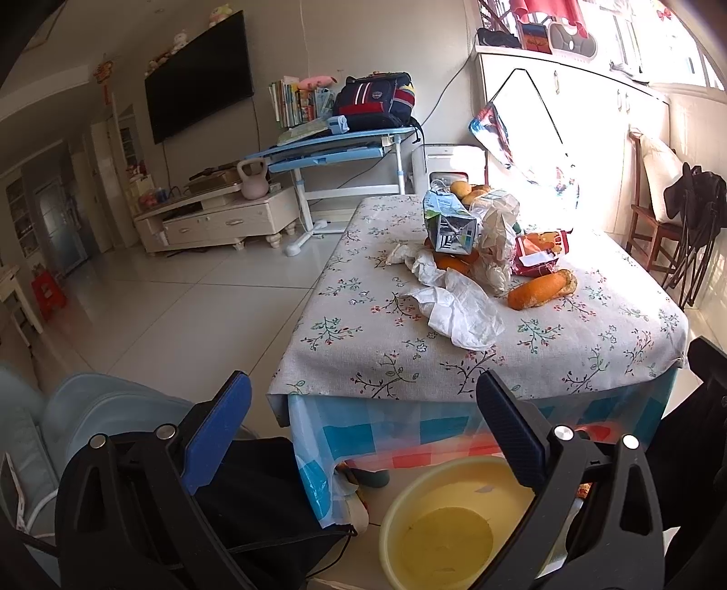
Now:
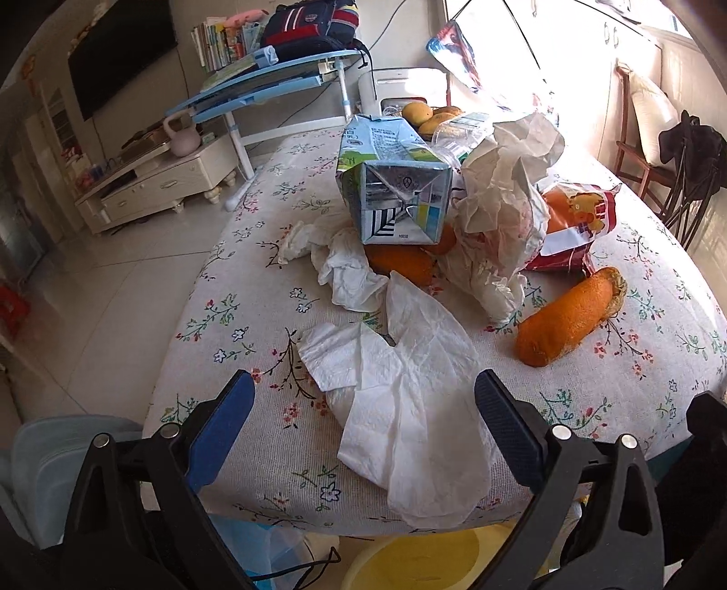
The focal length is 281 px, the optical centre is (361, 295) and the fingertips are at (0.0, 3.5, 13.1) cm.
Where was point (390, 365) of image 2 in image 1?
[449, 297]
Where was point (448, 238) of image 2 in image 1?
[474, 254]
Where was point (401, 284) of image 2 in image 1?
[452, 272]
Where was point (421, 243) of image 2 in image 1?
[462, 254]
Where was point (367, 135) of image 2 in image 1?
[436, 203]
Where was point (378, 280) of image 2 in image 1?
[441, 272]
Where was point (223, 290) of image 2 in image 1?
[348, 275]
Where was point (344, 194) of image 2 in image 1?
[429, 228]
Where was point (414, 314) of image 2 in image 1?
[459, 283]
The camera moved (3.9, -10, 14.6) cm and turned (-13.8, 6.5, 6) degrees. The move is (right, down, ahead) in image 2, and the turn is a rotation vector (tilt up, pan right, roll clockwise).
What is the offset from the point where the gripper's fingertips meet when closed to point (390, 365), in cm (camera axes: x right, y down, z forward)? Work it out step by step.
Match in image 1: (449, 297)
Lens distortion: small
Corrected for the turn = (449, 297) rotated by (13.8, -6.5, -6) degrees = (413, 221)
Shift in y = 221 − 365 = -144 px
Pixels from centre = 221 − 295 = -74 px
Depth = (focal length × move down − pixels from centre × move ahead) ÷ shift = (281 × (-10) − (-74) × 14.6) ÷ (-144) = (-2810 − (-1080.4)) ÷ (-144) = -1729.6 ÷ (-144) = 12.0 cm
Right of the camera = (x − centre x) × depth ÷ focal length = (390 − 361) × 12.0 ÷ 281 = 1.2 cm
Down from the camera = (y − centre y) × depth ÷ focal length = (365 − 295) × 12.0 ÷ 281 = 3.0 cm
From the fingertips = (right, down, depth) − fingertips = (1.2, 3.0, 12.0) − (0.0, 3.5, 13.1) = (1.2, -0.5, -1.1) cm
Between the fingers? yes
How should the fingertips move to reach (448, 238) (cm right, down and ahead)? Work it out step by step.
Match in image 1: (474, 254)
Lens distortion: small
Corrected for the turn = (474, 254) rotated by (13.8, -6.5, -6) degrees = (436, 173)
Shift in y = 173 − 238 = -65 px
Pixels from centre = 173 − 295 = -122 px
Depth = (focal length × move down − pixels from centre × move ahead) ÷ shift = (281 × (-10) − (-122) × 14.6) ÷ (-65) = (-2810 − (-1781.2)) ÷ (-65) = -1028.8 ÷ (-65) = 15.8 cm
Right of the camera ≈ 5.1 cm
Down from the camera ≈ -3.4 cm
From the fingertips = (right, down, depth) − fingertips = (5.1, -3.4, 15.8) − (0.0, 3.5, 13.1) = (5.1, -6.9, 2.7) cm
Between the fingers? no
